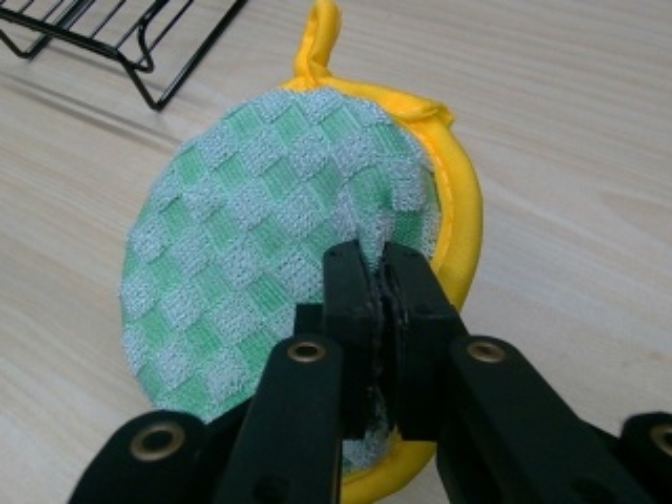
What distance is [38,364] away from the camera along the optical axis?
0.682ft

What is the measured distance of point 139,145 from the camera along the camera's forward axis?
0.25 m

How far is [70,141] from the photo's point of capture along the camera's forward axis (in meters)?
0.26

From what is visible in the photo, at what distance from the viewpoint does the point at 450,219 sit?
0.397 ft

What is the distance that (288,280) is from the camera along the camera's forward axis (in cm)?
10.7

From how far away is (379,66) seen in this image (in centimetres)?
26.2

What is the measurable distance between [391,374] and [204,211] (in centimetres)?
6.8

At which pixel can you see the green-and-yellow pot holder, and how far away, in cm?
(290, 246), 10.8 cm

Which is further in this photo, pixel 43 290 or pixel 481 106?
pixel 481 106

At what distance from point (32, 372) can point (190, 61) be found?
190 mm

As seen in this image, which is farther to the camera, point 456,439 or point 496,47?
point 496,47

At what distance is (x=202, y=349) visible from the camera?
114 mm

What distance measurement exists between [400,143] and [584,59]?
0.21 meters

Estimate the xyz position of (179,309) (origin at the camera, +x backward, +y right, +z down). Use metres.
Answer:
(-0.119, -0.041, 0.015)

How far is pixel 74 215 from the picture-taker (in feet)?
0.78

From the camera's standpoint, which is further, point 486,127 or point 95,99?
point 95,99

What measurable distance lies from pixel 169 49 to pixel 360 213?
0.24m

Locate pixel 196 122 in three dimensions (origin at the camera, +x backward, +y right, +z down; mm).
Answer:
(-256, -79, -73)
